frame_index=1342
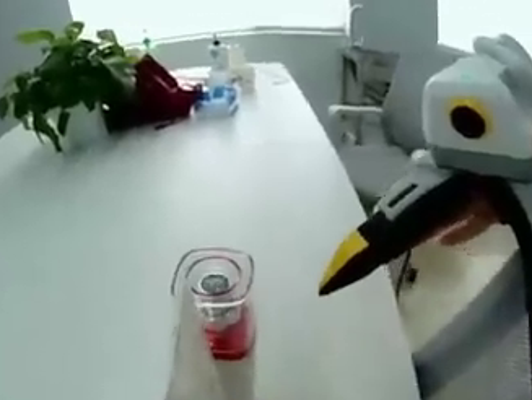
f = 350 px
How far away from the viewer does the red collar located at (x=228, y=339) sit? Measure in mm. 167
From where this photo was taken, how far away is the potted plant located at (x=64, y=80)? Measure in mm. 683
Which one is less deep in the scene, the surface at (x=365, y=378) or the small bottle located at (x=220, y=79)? surface at (x=365, y=378)
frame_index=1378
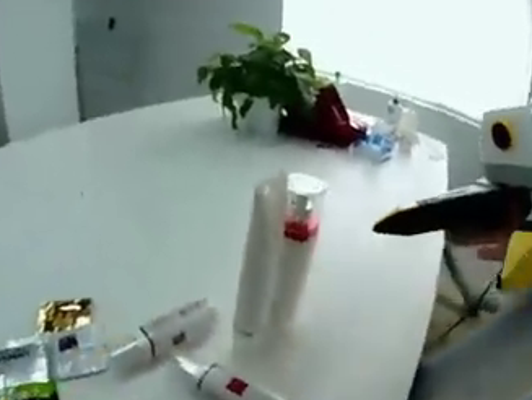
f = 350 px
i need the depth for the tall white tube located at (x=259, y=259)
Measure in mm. 268
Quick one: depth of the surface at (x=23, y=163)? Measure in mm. 737
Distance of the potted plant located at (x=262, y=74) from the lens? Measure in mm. 972
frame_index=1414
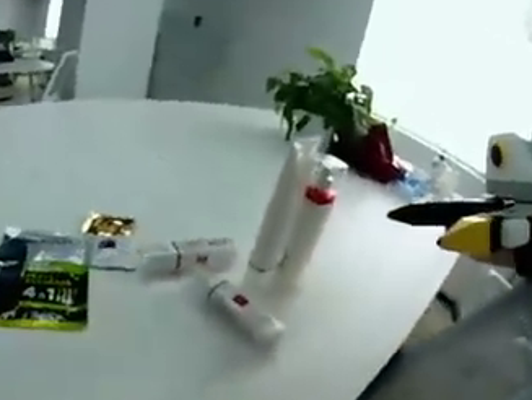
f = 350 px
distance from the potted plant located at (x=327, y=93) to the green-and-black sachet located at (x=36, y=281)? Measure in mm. 997
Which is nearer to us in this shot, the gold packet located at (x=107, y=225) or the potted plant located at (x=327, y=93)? gold packet
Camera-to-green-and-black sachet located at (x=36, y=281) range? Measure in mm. 289
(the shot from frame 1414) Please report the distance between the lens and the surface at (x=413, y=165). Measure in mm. 2415
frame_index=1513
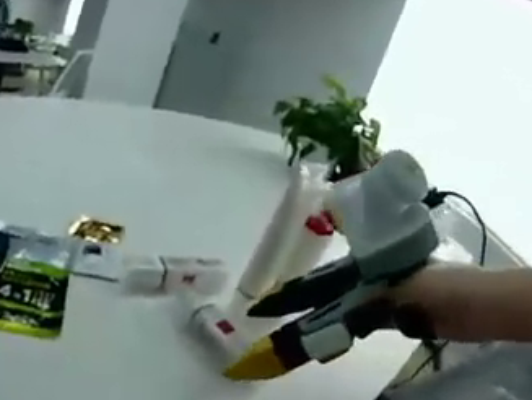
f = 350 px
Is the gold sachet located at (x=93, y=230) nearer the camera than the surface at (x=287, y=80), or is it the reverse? gold sachet located at (x=93, y=230)
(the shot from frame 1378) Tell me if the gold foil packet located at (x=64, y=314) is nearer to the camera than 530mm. yes
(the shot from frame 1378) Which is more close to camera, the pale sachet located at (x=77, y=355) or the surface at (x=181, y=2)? pale sachet located at (x=77, y=355)
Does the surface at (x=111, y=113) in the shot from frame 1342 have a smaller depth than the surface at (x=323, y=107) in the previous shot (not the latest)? yes
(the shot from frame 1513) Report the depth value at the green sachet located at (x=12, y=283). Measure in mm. 256
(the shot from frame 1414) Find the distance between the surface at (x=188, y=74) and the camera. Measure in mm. 3434
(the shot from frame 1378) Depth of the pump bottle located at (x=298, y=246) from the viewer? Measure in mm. 309
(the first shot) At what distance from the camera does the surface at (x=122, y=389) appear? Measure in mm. 259
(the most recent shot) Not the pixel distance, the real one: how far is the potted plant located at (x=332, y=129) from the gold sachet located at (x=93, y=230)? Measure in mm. 849
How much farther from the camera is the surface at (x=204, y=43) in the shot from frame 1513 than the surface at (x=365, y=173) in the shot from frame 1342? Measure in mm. 1966
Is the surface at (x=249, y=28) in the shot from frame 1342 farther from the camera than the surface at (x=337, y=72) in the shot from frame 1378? yes
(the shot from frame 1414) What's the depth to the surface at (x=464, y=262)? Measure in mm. 2115
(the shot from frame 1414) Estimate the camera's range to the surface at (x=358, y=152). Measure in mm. 1180
